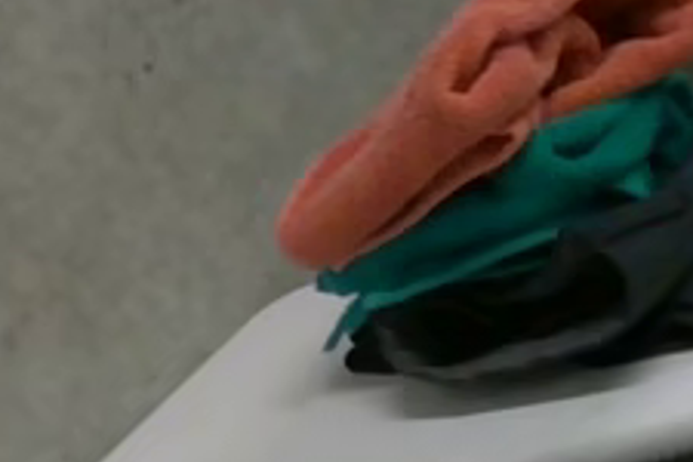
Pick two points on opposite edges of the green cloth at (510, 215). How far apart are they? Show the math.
True span ≈ 4.8 cm
Edges: (488, 177), (537, 259)
Span in the image = sqrt((537 - 488)^2 + (259 - 177)^2) = 96 px
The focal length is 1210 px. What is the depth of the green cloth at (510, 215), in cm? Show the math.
Distance = focal length * true span / span in the image = 1210 * 4.8 / 96 = 60.5 cm
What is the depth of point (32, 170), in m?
0.827
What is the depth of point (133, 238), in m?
0.889
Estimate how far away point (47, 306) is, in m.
0.819
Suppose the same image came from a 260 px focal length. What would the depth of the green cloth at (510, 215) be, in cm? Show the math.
Distance = focal length * true span / span in the image = 260 * 4.8 / 96 = 13.0 cm
